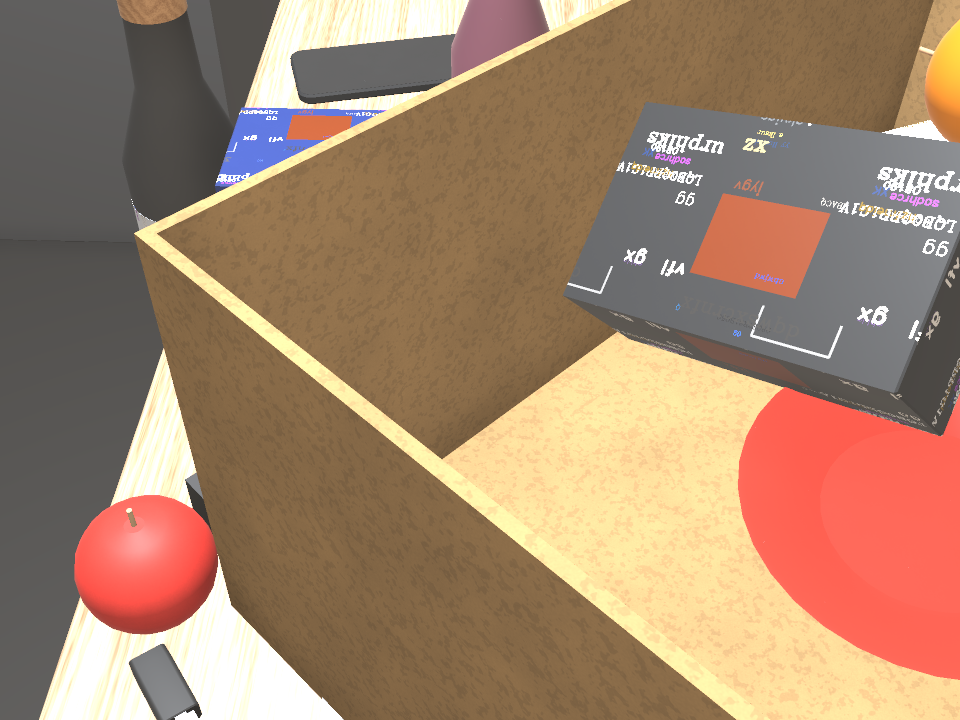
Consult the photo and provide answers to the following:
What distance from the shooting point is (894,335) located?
1.264 ft

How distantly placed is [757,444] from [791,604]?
11.2cm

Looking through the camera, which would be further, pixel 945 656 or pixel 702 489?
pixel 702 489

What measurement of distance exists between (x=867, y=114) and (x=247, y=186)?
53.0 centimetres

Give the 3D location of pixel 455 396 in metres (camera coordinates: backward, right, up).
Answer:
(-0.558, -0.013, -0.019)

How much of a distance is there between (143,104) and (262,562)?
8.81 inches

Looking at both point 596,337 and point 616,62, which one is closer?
point 616,62

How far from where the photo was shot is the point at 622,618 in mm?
260

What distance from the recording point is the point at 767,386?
623 mm

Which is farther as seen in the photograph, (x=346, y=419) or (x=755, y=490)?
(x=755, y=490)

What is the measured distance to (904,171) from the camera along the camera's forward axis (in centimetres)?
40.2

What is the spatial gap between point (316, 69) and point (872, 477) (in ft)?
1.902

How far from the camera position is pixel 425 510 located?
0.306 meters

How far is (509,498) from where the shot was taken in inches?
22.15

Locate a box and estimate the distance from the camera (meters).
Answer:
(787,257), 0.420 meters

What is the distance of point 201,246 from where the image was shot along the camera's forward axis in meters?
0.383

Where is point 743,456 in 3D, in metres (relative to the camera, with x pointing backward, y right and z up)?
(-0.444, 0.107, -0.039)

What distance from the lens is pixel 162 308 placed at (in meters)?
0.382
